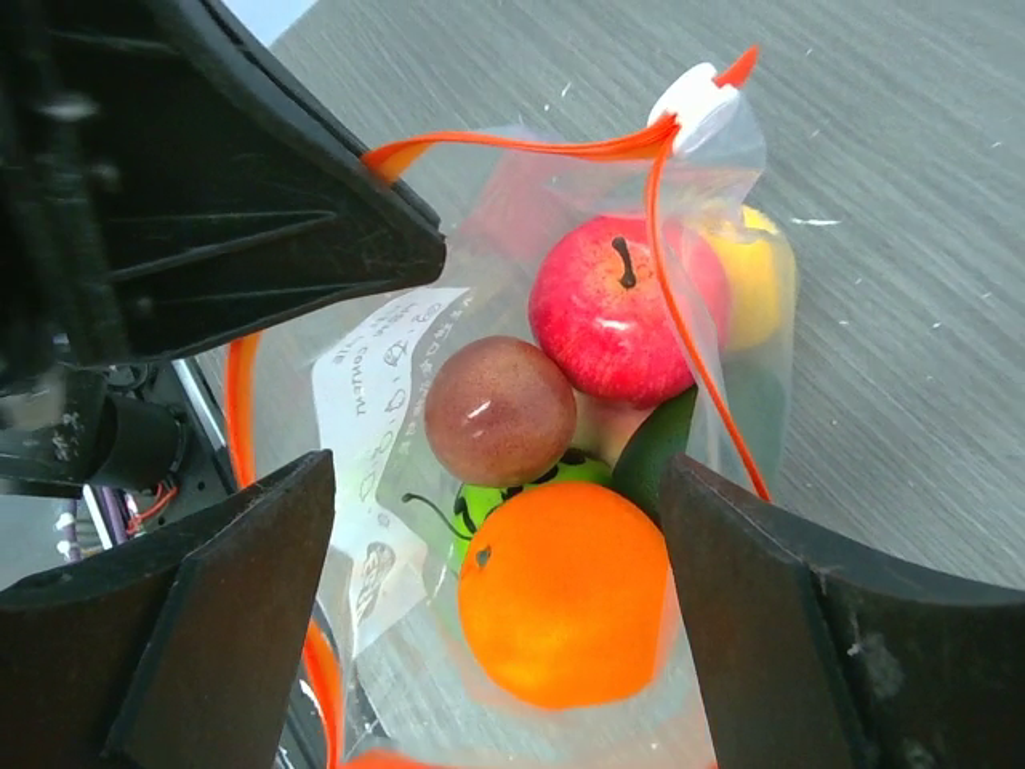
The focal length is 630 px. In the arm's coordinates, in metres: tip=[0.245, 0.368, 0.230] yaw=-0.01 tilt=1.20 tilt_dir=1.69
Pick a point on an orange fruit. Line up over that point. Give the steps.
Orange fruit: at (567, 601)
Spot straight below the gripper: (560, 502)
Gap right in the image ≈ 0.003 m
Gap up in the image ≈ -0.032 m
Image right, in the arm's axes = (cos(yaw), sin(yaw)) = (cos(-0.01), sin(-0.01)) = (1.000, -0.010)
Image up, in the arm's axes = (-sin(yaw), cos(yaw)) = (0.010, 1.000)
Move = gap right · image right + gap up · image up = 0.003 · (1.000, -0.010) + (-0.032) · (0.010, 1.000) = (0.003, -0.032) m
Goal = tip + move = (0.245, 0.368) + (0.003, -0.032) = (0.248, 0.336) m
Distance to move = √(0.003² + (-0.032)²) = 0.032 m
Lined up already (within 0.02 m)? 0.032 ≥ 0.02, so no
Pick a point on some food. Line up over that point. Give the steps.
Food: at (500, 409)
Spot straight below the gripper: (560, 502)
Gap right in the image ≈ -0.023 m
Gap up in the image ≈ 0.035 m
Image right, in the arm's axes = (cos(yaw), sin(yaw)) = (cos(-0.01), sin(-0.01)) = (1.000, -0.010)
Image up, in the arm's axes = (-sin(yaw), cos(yaw)) = (0.010, 1.000)
Move = gap right · image right + gap up · image up = -0.023 · (1.000, -0.010) + 0.035 · (0.010, 1.000) = (-0.023, 0.035) m
Goal = tip + move = (0.245, 0.368) + (-0.023, 0.035) = (0.222, 0.403) m
Distance to move = √((-0.023)² + 0.035²) = 0.042 m
Lined up already (within 0.02 m)? 0.042 ≥ 0.02, so no
